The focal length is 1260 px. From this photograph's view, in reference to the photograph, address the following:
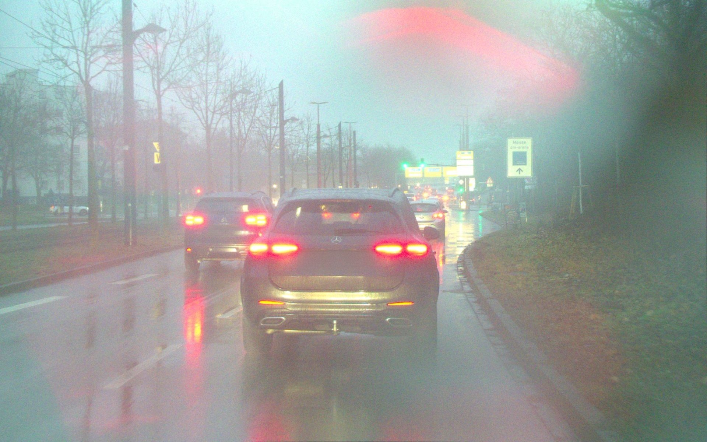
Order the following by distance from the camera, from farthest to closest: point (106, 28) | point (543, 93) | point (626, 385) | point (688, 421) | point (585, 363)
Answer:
1. point (543, 93)
2. point (106, 28)
3. point (585, 363)
4. point (626, 385)
5. point (688, 421)

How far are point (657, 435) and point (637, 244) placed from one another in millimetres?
19716

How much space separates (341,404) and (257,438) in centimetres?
77

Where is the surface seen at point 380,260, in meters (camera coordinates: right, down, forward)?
(0.26, 0.38, 11.01)

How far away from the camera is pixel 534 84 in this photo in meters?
53.8

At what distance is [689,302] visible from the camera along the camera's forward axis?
48.8ft

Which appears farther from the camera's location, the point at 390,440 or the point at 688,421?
the point at 390,440

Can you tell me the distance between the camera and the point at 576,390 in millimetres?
9284

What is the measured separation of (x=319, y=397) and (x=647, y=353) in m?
2.94

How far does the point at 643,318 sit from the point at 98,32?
791 inches

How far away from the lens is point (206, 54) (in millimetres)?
41437

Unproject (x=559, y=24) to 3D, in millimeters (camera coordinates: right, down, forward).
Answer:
(8792, -8058, 53316)

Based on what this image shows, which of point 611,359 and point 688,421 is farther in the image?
point 611,359

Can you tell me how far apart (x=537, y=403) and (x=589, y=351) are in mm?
2410

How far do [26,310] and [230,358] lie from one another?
6.98 m

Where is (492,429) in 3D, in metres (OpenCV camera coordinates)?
(1.22, 1.83, 10.90)

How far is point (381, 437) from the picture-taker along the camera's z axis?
10.8 metres

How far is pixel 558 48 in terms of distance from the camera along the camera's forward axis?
53474 mm

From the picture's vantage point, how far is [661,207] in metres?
28.6

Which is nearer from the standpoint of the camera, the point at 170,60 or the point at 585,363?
the point at 585,363

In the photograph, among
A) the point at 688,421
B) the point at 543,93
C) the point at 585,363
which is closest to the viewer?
the point at 688,421

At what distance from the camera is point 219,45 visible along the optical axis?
46.4 meters

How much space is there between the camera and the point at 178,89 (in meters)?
46.5
